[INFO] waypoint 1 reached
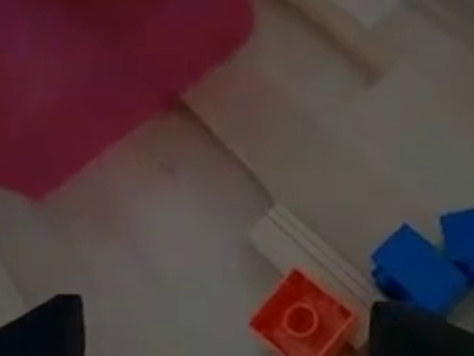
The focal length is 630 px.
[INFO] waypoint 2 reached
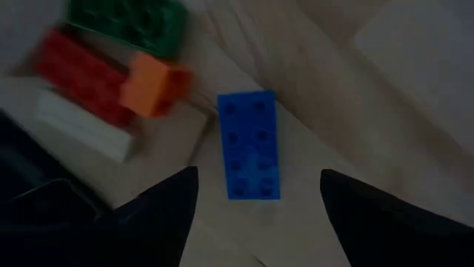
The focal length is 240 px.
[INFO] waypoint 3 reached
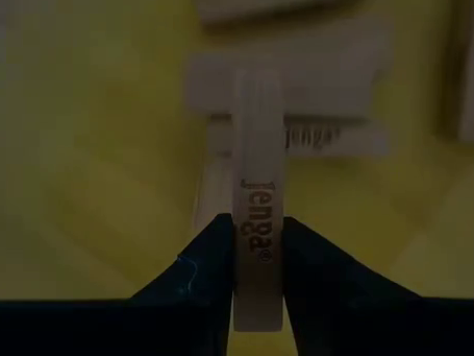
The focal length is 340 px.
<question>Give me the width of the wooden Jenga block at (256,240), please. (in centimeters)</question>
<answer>Approximately 1.5 centimeters.</answer>
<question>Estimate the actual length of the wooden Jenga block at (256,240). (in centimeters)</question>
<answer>Approximately 7.9 centimeters.</answer>
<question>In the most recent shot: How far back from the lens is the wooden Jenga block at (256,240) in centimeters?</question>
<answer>Approximately 9.8 centimeters.</answer>
